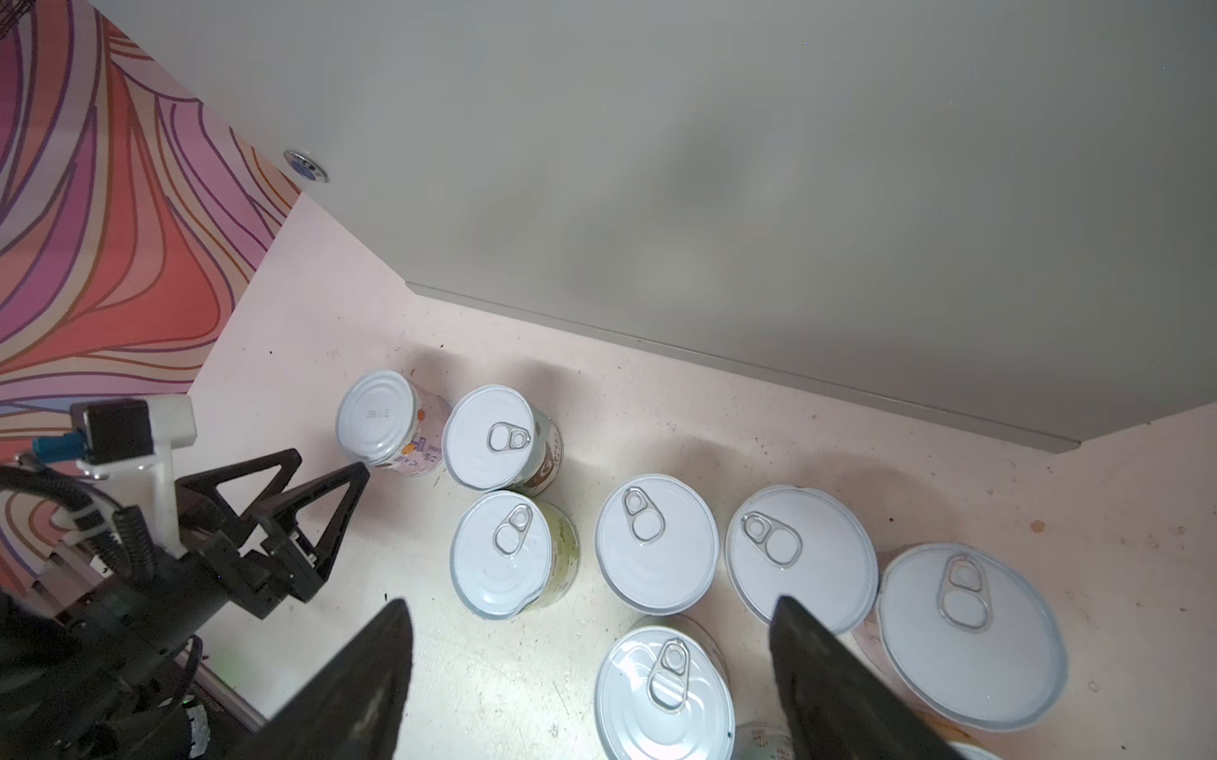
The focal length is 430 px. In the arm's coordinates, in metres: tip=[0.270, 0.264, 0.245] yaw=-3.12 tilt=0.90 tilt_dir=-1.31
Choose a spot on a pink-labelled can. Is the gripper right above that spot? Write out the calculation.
Pink-labelled can: pixel (390, 420)
Going straight down, the gripper lands at: (664, 591)
Error right in the image: about -0.208 m
Error up in the image: about 0.116 m
Image right, in the arm's axes = (cos(yaw), sin(yaw)) = (cos(-3.12), sin(-3.12)) = (-1.000, -0.022)
Image up, in the arm's axes = (-sin(yaw), cos(yaw)) = (0.022, -1.000)
Move = error right * image right + error up * image up = -0.208 * (-1.000, -0.022) + 0.116 * (0.022, -1.000) = (0.211, -0.111) m
New position = tip + move = (0.270, 0.264) + (0.211, -0.111) = (0.481, 0.153) m
Distance to move = sqrt(0.211^2 + (-0.111)^2) = 0.238 m
Lined up (within 0.02 m)? 0.238 >= 0.02, so no
